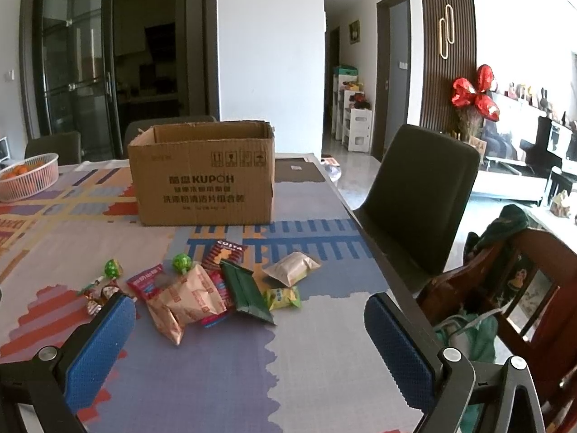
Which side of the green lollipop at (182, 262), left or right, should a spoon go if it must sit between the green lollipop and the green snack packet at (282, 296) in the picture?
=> right
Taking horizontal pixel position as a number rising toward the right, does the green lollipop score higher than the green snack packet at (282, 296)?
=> no
